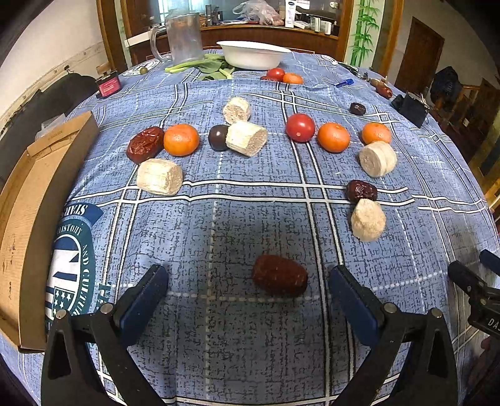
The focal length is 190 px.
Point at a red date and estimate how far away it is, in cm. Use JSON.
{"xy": [278, 275], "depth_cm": 9.6}
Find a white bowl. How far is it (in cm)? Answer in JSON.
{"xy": [242, 54], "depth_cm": 26.3}
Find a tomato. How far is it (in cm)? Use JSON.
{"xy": [299, 129], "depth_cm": 16.5}
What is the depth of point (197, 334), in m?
0.089
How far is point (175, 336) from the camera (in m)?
0.088
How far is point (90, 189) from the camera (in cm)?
14.8
